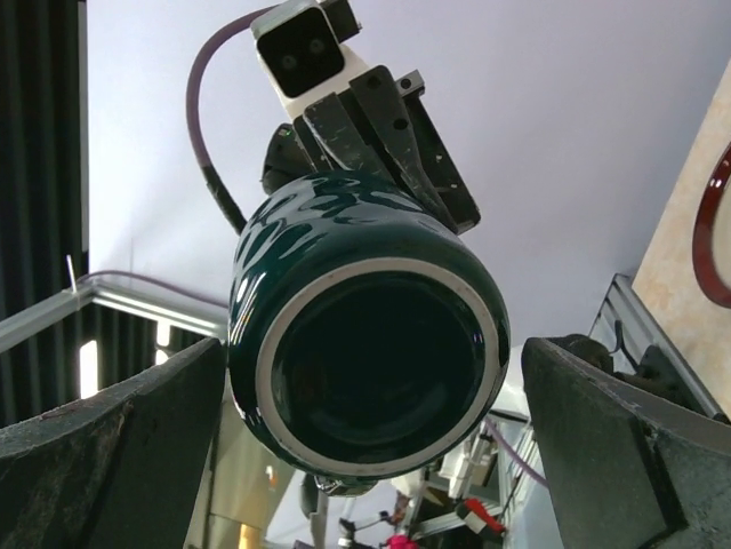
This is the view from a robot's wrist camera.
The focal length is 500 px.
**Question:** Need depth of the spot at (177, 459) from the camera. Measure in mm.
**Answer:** 114

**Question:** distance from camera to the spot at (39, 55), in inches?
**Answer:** 58.9

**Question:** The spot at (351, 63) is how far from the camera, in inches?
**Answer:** 11.4

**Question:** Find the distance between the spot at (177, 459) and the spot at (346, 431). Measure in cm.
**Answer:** 4.6

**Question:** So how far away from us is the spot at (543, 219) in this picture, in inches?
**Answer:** 29.9

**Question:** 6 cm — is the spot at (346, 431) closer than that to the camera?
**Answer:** no

